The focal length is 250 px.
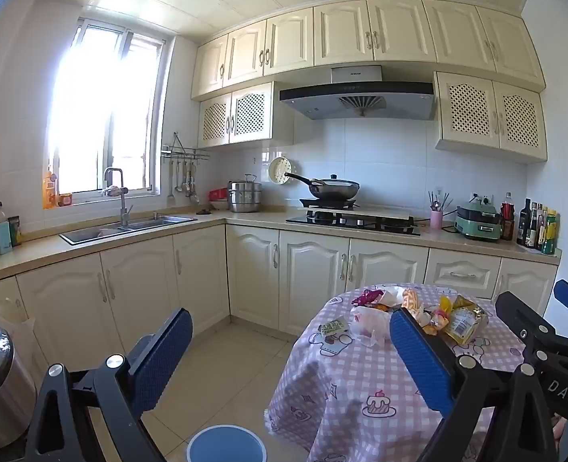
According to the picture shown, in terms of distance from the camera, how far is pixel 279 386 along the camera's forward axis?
0.506 metres

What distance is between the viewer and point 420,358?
0.084 m

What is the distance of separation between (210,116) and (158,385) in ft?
6.967

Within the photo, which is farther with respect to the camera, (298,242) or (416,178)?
(416,178)

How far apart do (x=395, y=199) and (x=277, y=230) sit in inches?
33.06

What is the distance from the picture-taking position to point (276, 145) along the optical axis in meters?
1.889

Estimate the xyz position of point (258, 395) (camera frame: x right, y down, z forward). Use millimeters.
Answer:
(-131, 810, 1028)

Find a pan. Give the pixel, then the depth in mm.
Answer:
[332, 190], 1430 mm

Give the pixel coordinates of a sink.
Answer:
[127, 225]

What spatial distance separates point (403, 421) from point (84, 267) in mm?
1129

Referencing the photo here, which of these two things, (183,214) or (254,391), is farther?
(183,214)

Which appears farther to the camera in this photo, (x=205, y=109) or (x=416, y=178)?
(x=205, y=109)

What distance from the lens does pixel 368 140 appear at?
5.237ft

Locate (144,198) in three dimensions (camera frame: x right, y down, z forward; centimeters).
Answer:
(-100.9, -24.2, 158.3)

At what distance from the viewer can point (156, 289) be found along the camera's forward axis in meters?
1.126

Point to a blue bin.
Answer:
(227, 461)

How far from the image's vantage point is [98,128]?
1252 mm

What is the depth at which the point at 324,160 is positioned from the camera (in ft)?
5.826

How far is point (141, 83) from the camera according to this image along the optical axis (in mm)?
1480

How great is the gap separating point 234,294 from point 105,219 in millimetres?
1025
